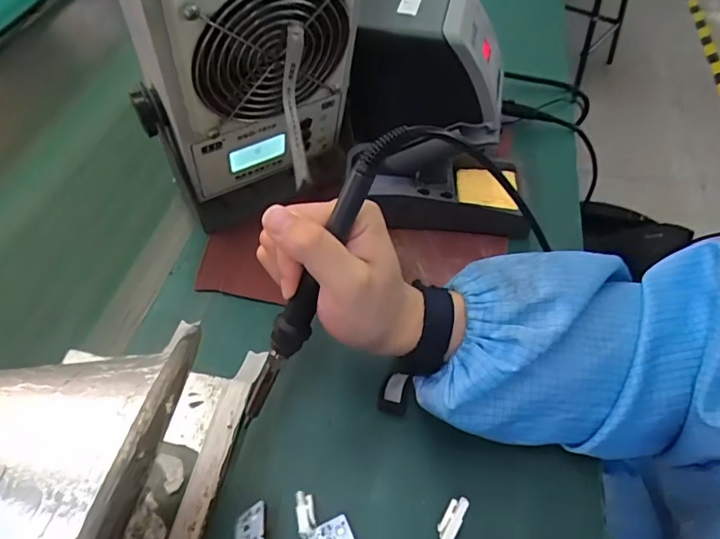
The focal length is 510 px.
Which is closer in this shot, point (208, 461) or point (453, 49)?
point (208, 461)

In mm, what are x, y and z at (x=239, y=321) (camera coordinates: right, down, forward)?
(-96, 41, 405)

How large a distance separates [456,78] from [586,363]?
32.2cm

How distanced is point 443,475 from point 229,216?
284mm

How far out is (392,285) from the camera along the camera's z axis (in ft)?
0.936

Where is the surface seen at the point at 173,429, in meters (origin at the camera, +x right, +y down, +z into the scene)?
(-0.126, 0.108, 0.343)

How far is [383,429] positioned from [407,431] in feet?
0.054

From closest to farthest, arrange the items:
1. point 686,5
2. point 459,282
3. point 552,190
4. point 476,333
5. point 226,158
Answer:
point 476,333, point 459,282, point 226,158, point 552,190, point 686,5

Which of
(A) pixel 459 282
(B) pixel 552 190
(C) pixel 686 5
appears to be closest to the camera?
(A) pixel 459 282

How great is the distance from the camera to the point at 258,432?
33.9 cm

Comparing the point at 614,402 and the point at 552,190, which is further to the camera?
the point at 552,190

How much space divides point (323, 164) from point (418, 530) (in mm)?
328

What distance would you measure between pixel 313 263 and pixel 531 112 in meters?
0.390

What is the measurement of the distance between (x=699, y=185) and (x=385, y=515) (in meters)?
1.684

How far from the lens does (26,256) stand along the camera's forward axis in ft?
1.507

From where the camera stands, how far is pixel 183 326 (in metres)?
0.400

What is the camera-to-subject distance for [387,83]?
53.5 centimetres

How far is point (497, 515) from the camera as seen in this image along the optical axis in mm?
320

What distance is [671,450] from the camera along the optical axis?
366mm

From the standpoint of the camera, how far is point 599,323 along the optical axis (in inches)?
12.93

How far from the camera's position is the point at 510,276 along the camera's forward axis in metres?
0.321

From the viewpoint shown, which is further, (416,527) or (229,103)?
(229,103)

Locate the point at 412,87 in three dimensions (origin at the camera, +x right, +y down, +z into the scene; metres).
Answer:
(0.055, -0.192, 0.537)
